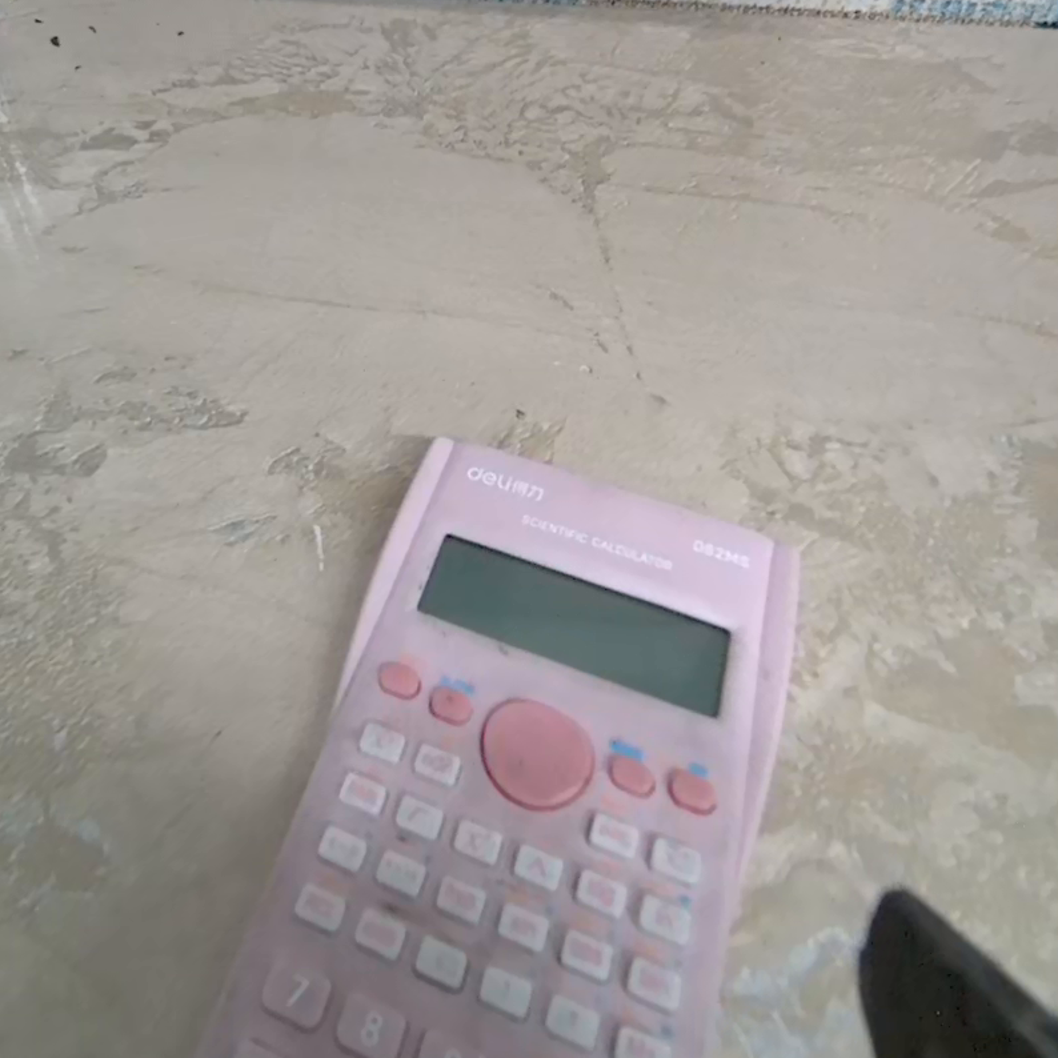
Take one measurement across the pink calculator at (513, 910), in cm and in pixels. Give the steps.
True size: about 7.5 cm
Edge pixels: (287, 839), (722, 977)
Size in pixels = sqrt((722 - 287)^2 + (977 - 839)^2) = 456 px
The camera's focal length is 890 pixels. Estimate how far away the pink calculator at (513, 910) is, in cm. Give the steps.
Distance from the camera = focal length * true size / size in pixels = 890 * 7.5 / 456 = 14.6 cm
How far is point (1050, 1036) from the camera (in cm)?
7.2
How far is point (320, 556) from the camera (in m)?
0.21
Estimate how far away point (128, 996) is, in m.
0.15
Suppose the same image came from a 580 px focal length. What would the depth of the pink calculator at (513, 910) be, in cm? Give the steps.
Distance from the camera = focal length * true size / size in pixels = 580 * 7.5 / 456 = 9.5 cm
